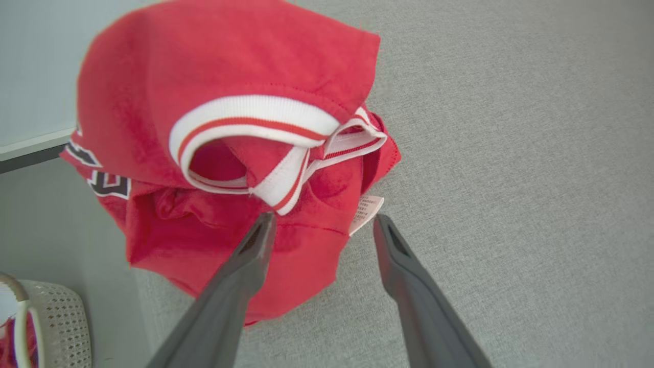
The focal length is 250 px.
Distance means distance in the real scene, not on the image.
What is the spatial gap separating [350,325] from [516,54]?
11.77 inches

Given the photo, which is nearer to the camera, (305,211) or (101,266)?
(305,211)

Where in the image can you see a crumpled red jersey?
[219,67]

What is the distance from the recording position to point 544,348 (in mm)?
159

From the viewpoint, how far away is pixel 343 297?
0.535ft

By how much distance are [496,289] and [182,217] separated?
21.0 cm

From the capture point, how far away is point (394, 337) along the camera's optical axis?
0.516ft

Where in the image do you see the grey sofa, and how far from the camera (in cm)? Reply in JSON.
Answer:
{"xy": [510, 153], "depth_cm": 20.1}

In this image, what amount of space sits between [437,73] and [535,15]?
17.8 cm

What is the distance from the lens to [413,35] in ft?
0.742

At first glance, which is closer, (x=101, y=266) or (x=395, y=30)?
(x=395, y=30)

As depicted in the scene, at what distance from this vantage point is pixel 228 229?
13.9 centimetres

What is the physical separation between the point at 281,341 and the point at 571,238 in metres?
0.234

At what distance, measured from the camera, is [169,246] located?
13.2cm

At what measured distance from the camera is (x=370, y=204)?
0.169m

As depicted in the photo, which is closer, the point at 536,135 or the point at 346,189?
the point at 346,189

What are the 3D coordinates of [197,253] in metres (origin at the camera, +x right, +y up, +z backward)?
(-0.067, -0.025, -0.130)

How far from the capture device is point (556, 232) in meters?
0.187

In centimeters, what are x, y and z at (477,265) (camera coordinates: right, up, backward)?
(10.9, -4.3, -17.3)
